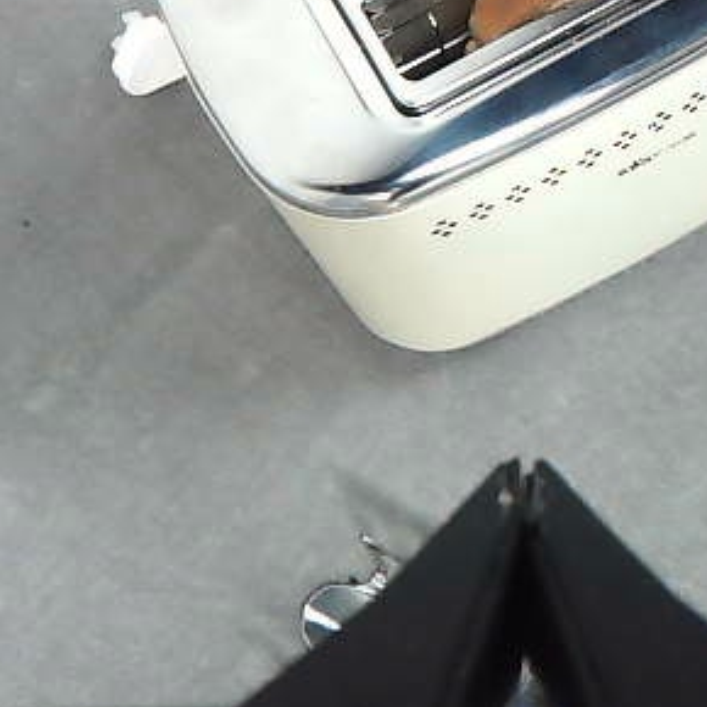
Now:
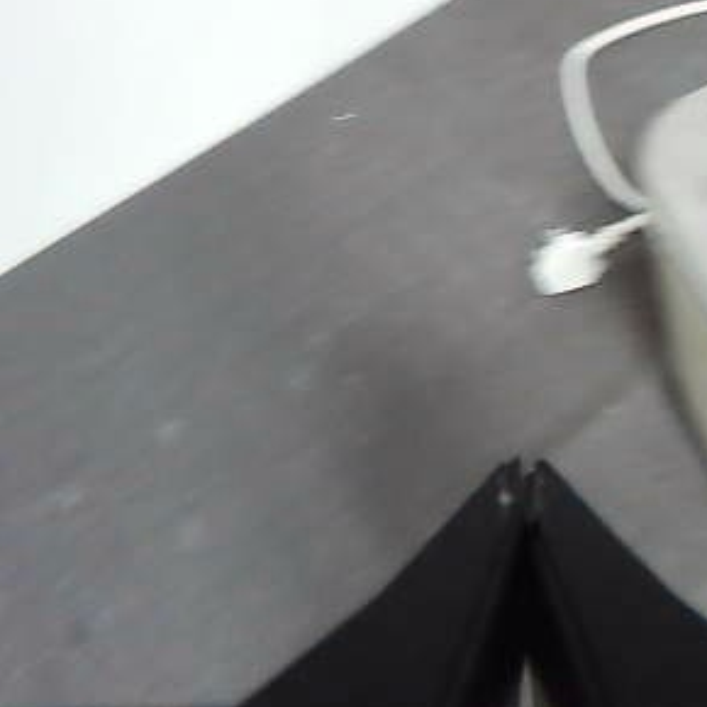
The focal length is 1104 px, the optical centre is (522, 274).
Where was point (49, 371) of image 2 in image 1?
out of view
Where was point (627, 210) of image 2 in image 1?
out of view
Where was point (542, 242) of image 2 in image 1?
[122, 29]
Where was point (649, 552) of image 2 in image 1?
[282, 385]
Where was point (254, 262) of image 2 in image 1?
out of view
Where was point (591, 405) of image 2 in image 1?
[201, 227]
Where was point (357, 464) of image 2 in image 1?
out of view
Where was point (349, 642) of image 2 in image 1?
on the gripper
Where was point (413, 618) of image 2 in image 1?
on the gripper
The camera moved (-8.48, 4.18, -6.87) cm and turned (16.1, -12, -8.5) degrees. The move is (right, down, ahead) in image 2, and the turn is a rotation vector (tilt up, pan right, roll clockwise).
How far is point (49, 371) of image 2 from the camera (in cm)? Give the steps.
Same point in image 1: out of view, so can't triangulate
Estimated depth ≈ 69.5 cm
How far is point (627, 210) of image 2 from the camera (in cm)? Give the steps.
Same point in image 1: out of view, so can't triangulate
Estimated depth ≈ 68.8 cm
